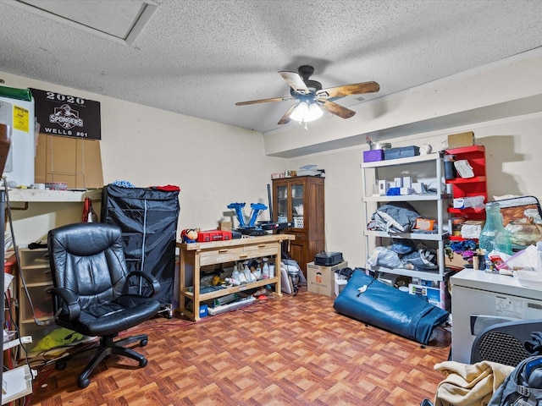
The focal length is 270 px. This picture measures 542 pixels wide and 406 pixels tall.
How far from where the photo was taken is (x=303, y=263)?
4152 mm

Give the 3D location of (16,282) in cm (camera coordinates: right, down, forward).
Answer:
(-206, 64, 221)

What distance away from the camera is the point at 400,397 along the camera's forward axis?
1714mm

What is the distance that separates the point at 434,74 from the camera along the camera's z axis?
261cm

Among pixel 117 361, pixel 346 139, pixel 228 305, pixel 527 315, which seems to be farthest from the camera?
pixel 346 139

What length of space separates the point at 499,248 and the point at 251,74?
107 inches

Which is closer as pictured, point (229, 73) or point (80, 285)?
point (80, 285)

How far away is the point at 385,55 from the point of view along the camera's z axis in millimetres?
2299

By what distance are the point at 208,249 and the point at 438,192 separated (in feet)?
8.25

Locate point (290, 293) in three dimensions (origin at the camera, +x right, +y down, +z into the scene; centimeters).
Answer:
(26, 124, 372)

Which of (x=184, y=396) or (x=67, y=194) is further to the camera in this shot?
(x=67, y=194)

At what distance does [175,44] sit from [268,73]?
846mm

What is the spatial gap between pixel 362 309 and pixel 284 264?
139 centimetres

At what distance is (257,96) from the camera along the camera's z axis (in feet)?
10.3

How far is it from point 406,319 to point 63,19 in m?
3.54

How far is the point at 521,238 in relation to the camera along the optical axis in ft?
7.70

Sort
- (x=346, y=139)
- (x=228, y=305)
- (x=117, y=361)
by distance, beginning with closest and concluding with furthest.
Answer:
(x=117, y=361)
(x=228, y=305)
(x=346, y=139)

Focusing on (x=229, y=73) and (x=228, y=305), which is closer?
(x=229, y=73)

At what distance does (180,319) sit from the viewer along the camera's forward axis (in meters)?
2.96

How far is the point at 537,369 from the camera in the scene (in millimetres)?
1024

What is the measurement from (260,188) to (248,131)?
950 mm

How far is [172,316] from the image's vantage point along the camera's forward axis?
302 centimetres

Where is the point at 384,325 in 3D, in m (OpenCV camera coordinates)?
(1.09, 1.17, 2.61)
